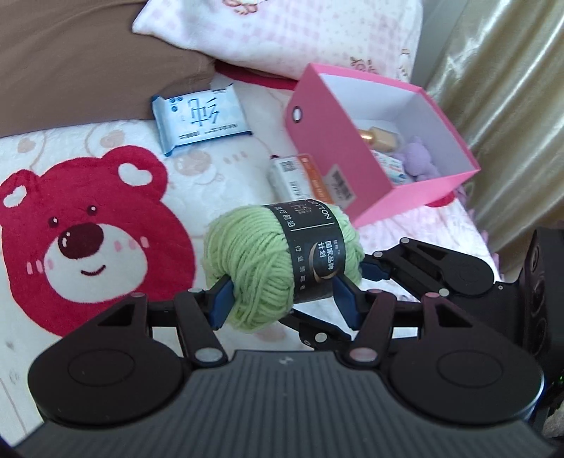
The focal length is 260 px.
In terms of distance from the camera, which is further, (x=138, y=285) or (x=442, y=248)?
(x=138, y=285)

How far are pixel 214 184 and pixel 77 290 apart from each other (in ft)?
0.643

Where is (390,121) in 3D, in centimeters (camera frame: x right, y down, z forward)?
(23.0, -21.0, 51.3)

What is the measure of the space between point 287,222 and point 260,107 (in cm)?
28.7

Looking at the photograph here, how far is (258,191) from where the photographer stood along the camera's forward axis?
31.8 centimetres

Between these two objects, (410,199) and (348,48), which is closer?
(410,199)

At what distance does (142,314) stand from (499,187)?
0.901m

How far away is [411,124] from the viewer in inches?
18.86

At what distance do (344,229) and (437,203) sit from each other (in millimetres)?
376

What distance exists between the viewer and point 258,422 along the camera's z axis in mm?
40

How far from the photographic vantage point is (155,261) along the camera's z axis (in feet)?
0.777

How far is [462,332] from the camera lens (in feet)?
0.199

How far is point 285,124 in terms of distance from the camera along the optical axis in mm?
383

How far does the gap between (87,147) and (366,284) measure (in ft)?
1.266

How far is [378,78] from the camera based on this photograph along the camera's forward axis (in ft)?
1.229

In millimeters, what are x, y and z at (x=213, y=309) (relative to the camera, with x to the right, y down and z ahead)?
(-30, 38, 102)

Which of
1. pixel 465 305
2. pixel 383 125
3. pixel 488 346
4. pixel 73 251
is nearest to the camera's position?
pixel 488 346

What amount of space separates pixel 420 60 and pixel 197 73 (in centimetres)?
85.9

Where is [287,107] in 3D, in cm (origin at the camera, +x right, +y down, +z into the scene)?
(0.4, -16.5, 37.1)

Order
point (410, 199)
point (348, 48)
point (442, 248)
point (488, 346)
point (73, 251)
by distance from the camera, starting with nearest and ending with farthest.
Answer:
point (488, 346), point (442, 248), point (73, 251), point (410, 199), point (348, 48)

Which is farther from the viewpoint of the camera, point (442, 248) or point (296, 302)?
point (442, 248)

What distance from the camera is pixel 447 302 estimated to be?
81 mm

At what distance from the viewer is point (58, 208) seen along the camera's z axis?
0.208m
